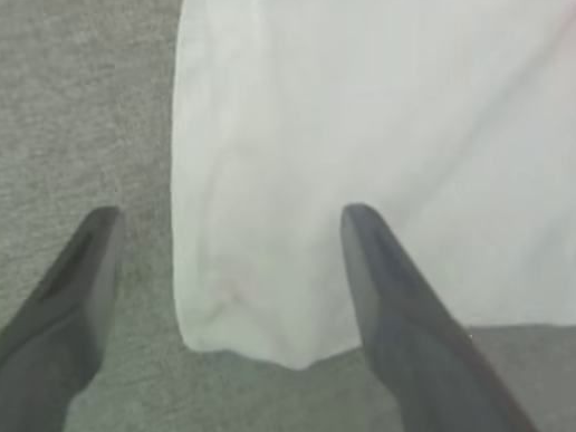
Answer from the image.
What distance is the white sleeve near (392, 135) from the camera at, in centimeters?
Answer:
13.7 cm.
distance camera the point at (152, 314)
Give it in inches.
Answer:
5.3 in.
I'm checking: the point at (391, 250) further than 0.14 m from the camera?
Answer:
No.
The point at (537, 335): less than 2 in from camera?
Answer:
No.
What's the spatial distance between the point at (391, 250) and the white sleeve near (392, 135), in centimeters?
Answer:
5.2 cm.
